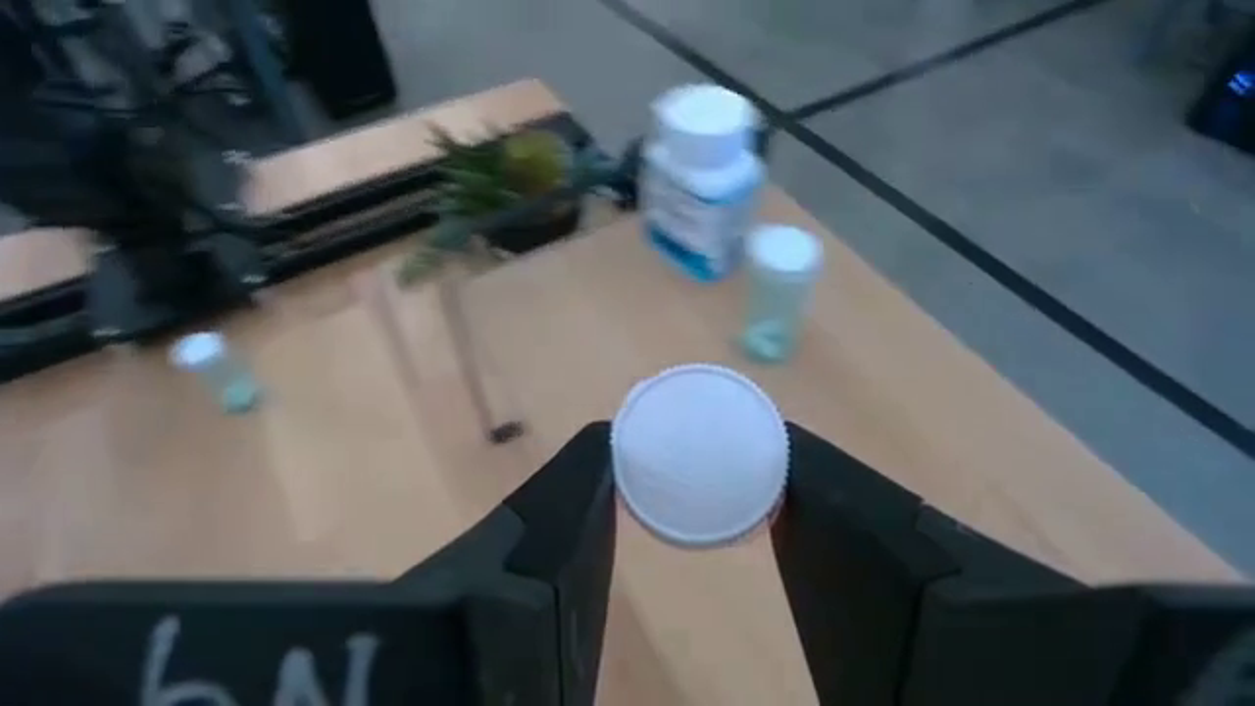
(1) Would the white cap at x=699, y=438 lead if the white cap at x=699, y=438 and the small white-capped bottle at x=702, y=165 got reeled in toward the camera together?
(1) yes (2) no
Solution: 1
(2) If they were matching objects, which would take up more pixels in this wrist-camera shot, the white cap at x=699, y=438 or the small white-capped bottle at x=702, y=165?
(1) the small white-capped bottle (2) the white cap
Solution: 2
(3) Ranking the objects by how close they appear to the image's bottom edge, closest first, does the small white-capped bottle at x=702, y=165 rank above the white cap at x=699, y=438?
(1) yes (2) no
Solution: 2
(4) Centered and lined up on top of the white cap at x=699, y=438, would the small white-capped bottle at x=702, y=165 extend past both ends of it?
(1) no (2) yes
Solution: 2
